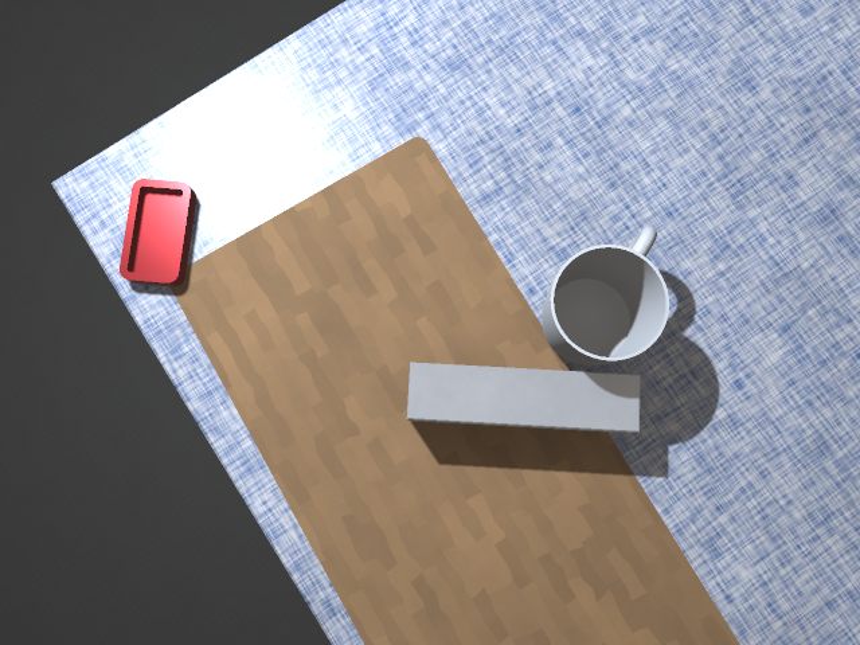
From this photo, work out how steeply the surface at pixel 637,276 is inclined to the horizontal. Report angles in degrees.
87 deg
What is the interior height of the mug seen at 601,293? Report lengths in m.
0.072 m
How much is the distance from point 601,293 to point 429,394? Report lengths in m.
0.145 m
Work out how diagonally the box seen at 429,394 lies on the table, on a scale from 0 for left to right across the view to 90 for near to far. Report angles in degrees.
3 deg
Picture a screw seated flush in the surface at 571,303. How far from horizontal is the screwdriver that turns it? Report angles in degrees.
90 deg
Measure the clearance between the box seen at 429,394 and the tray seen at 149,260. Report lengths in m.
0.176 m
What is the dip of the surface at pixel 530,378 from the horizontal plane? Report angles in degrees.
0 deg
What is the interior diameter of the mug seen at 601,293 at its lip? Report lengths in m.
0.067 m
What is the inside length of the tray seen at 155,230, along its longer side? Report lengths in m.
0.063 m
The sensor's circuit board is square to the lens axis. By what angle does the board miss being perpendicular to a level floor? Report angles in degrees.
81 deg
